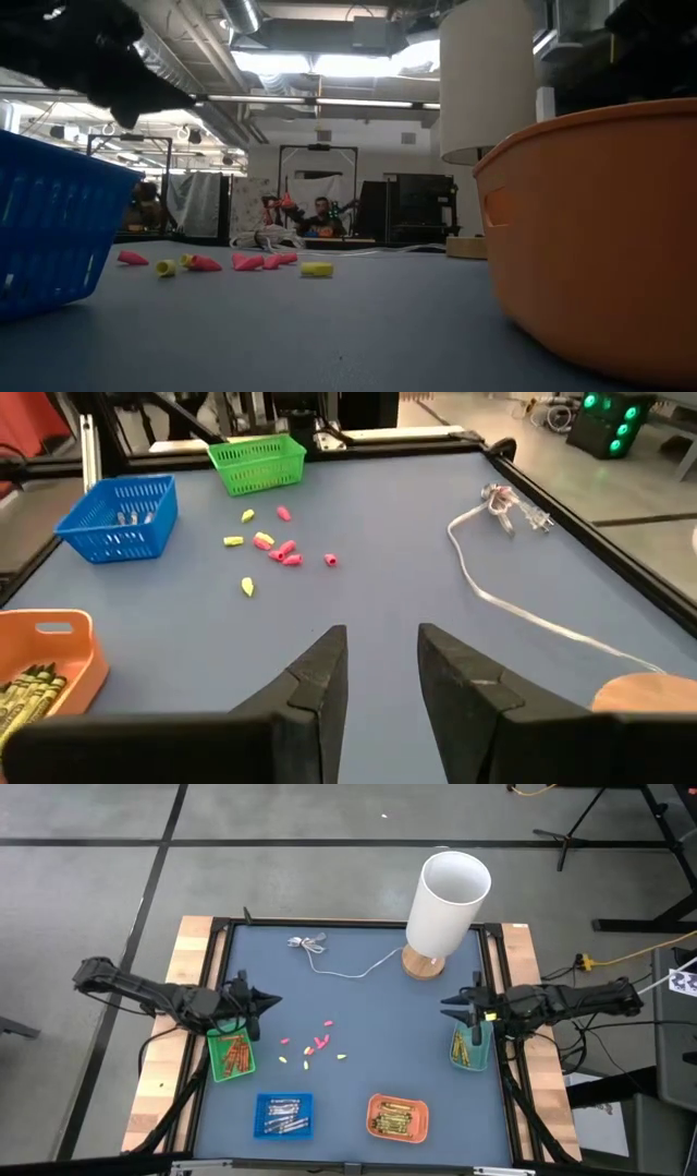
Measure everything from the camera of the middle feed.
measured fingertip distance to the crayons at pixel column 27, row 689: 34.5 centimetres.
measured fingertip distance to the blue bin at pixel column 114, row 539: 44.3 centimetres.
